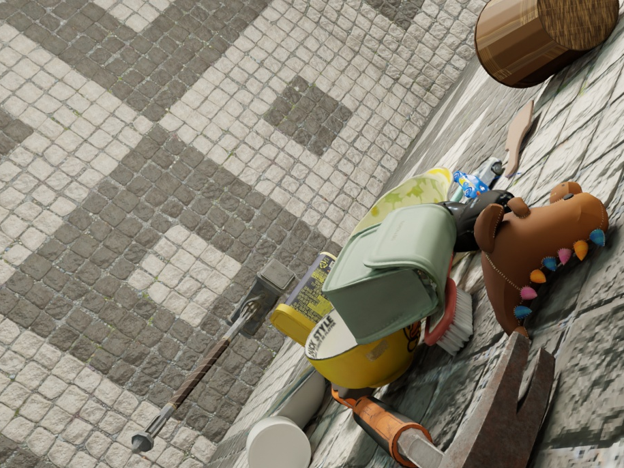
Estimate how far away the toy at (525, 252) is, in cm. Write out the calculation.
Edges: (599, 199), (501, 328)
Actual size ≈ 10.3 cm
Apparent size = √((599 - 501)² + (328 - 199)²) = 162 px
Focal length ≈ 630 px
Depth = focal length × actual size / apparent size = 630 × 10.3 / 162 = 40.1 cm
